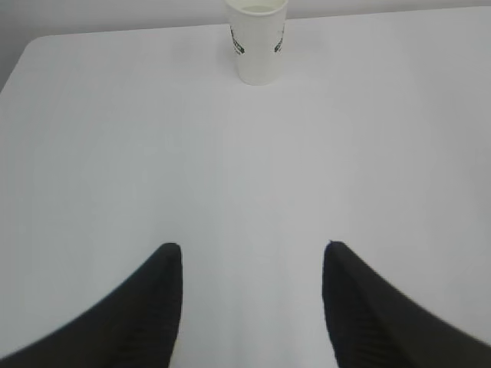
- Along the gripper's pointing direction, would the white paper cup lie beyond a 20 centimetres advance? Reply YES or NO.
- YES
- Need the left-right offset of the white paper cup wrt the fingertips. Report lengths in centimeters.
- 0.8 centimetres right
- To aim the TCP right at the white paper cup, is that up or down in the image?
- up
